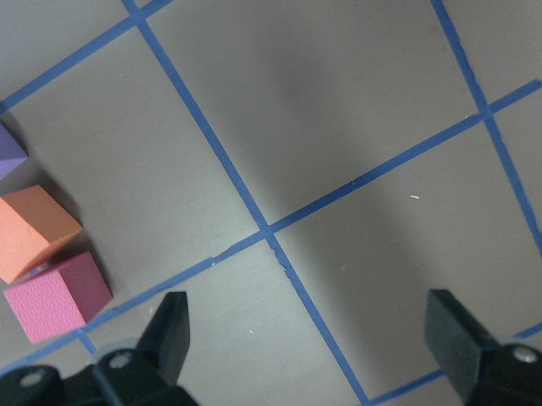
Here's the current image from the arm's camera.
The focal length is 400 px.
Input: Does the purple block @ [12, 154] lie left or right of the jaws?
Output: My answer: left.
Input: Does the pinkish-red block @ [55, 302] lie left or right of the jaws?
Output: My answer: left.
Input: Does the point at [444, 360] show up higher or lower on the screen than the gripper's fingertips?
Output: In the picture, the point at [444, 360] appears lower than the gripper's fingertips.
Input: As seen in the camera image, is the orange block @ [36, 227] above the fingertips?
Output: Yes.
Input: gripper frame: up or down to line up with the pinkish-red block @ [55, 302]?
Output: It's down in the gripper's frame.
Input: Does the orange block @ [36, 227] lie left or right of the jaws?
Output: My answer: left.
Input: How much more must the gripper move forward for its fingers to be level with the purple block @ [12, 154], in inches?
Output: Roughly 8.8 in.
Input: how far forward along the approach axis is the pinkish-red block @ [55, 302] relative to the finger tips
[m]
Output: Roughly 0.187 m ahead of the tips.
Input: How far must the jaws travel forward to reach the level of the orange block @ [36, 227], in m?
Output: 0.191 m forward.
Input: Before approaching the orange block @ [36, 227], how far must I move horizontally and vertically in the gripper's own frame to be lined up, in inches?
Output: You'd move 9.2 in left and 1.0 in down.
